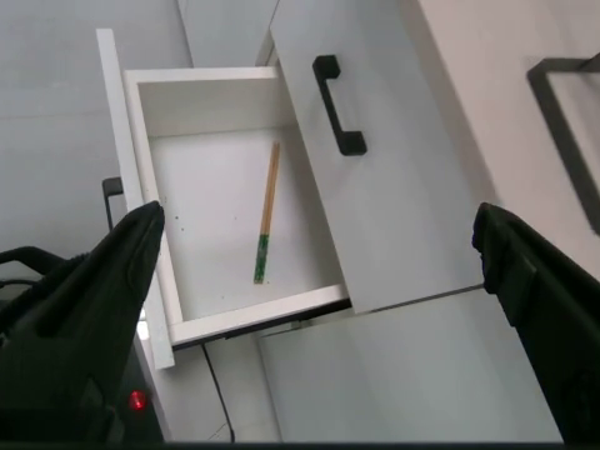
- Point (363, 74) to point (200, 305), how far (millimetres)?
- Around 373 millimetres.
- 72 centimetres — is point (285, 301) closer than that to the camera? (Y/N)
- Y
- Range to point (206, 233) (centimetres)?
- It's about 58.7 centimetres away.
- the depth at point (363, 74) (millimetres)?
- Depth: 345 millimetres.
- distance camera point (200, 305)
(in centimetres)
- The depth is 55.7 centimetres.
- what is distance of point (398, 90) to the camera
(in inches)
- The depth is 12.1 inches.
